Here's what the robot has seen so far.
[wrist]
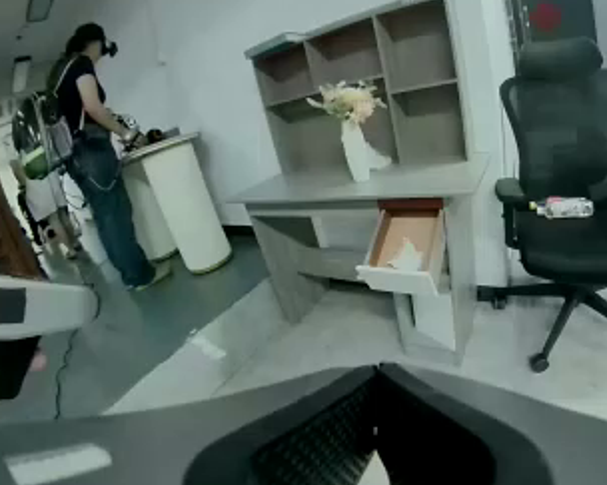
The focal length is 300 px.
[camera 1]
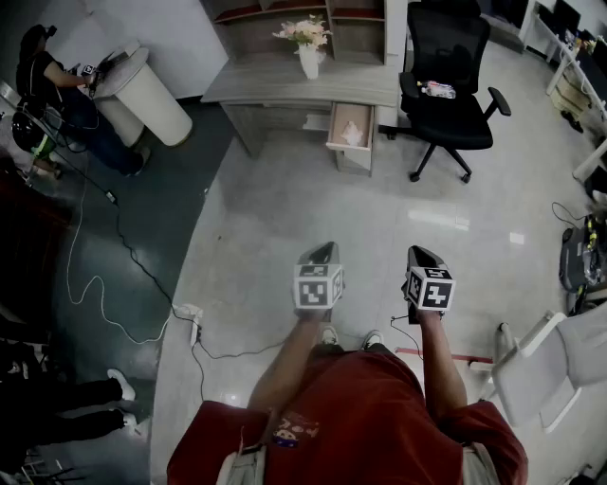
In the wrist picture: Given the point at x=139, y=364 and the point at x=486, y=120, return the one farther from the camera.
the point at x=139, y=364
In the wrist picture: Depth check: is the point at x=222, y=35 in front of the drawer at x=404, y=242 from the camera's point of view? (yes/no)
no
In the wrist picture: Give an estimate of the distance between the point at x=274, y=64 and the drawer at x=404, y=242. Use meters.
about 1.059 m
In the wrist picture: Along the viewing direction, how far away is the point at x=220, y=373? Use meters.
about 1.313 m
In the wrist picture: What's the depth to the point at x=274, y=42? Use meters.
about 1.067 m
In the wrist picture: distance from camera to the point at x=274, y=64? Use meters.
about 1.310 m
